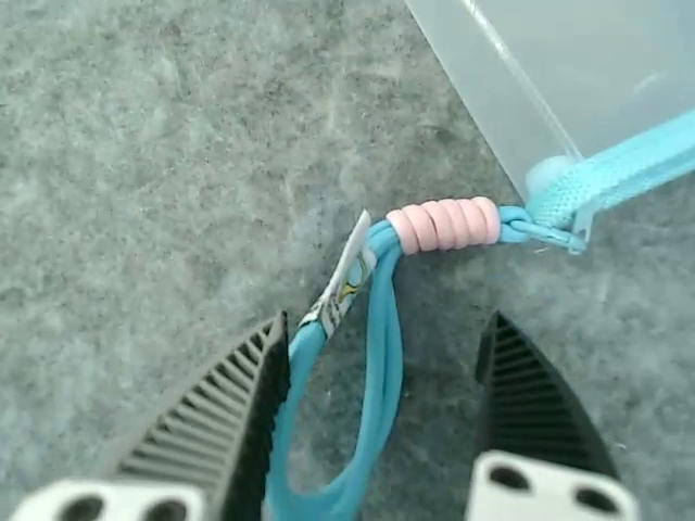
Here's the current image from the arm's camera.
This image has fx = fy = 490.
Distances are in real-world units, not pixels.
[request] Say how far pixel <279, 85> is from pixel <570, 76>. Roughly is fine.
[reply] Approximately 92mm
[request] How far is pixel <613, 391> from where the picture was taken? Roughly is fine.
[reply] Approximately 133mm
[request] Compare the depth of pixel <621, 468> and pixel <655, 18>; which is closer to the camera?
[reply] Pixel <621, 468>
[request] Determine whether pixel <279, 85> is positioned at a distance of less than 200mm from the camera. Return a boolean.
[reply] True
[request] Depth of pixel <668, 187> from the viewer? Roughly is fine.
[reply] Approximately 144mm
